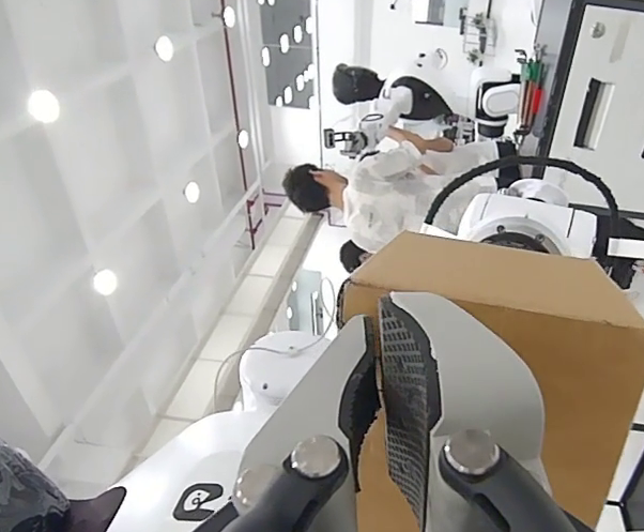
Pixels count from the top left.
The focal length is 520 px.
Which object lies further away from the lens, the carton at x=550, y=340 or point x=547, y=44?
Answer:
Point x=547, y=44
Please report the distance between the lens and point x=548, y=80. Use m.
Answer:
Around 0.965 m
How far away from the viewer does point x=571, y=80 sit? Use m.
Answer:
Around 0.881 m
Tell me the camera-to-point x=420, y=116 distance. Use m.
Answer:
Around 2.346 m
